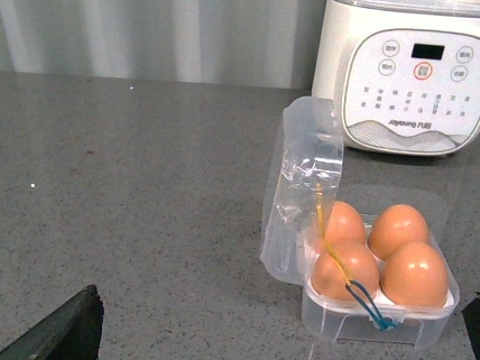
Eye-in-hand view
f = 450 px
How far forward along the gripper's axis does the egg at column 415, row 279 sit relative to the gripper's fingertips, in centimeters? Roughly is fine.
Around 14 cm to go.
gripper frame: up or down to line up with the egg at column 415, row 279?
Move down.
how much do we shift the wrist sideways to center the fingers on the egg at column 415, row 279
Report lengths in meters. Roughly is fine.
For the egg at column 415, row 279: 0.10 m right.
